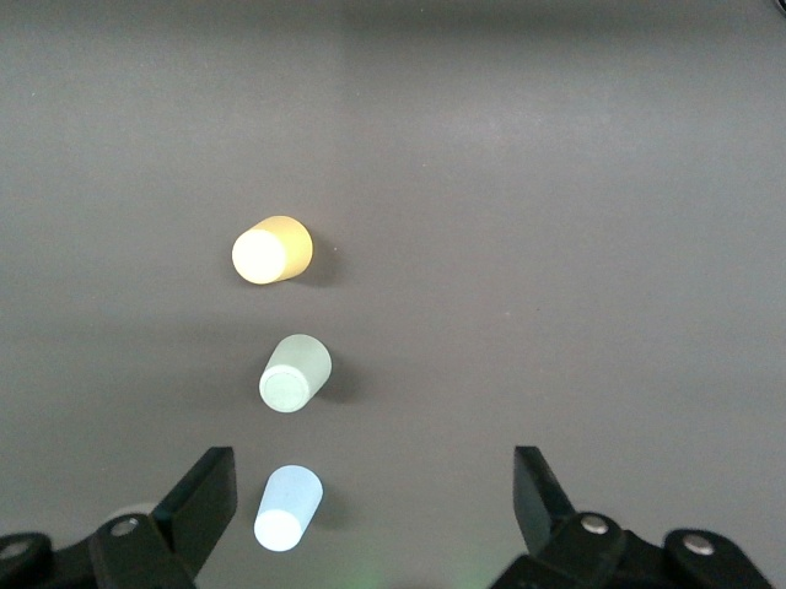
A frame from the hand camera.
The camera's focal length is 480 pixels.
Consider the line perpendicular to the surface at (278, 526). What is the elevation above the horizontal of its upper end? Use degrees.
~83°.
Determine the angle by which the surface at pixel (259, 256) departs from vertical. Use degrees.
~85°.
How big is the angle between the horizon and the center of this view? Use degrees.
~77°.
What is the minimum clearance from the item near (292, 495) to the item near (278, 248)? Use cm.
~26.2 cm.
